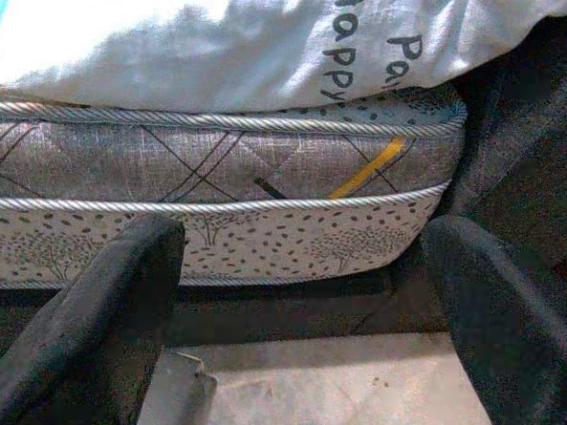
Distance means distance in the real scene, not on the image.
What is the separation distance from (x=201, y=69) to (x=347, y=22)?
9.3 cm

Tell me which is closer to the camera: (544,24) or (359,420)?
(544,24)

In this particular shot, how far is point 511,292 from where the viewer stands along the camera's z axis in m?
0.07

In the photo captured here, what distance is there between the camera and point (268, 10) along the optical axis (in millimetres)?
222

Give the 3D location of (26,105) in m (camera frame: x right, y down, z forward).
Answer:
(-0.167, -0.070, 0.247)

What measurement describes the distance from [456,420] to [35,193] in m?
0.62

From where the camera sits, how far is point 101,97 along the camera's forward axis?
23.6 centimetres

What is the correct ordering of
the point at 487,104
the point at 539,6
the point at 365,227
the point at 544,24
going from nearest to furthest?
the point at 539,6 → the point at 544,24 → the point at 487,104 → the point at 365,227

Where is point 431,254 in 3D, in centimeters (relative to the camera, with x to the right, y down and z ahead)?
(3.9, 1.1, 10.3)

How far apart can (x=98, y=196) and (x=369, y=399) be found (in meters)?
0.49

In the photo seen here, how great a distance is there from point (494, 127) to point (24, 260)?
411mm

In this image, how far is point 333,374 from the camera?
1.944 ft

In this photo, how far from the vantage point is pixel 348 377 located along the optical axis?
1.950 feet

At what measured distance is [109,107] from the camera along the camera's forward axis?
0.821 ft

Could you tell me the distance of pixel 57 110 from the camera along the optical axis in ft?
0.81

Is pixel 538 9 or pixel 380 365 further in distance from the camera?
pixel 380 365

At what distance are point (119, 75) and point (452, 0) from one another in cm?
20.2

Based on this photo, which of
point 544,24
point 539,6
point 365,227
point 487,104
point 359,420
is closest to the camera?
point 539,6

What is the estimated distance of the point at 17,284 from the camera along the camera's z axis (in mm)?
376

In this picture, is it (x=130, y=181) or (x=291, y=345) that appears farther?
(x=291, y=345)

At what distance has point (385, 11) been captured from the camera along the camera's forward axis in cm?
22.7

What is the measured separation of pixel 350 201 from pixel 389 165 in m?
0.04

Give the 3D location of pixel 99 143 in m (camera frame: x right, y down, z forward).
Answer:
(-0.125, -0.047, 0.261)
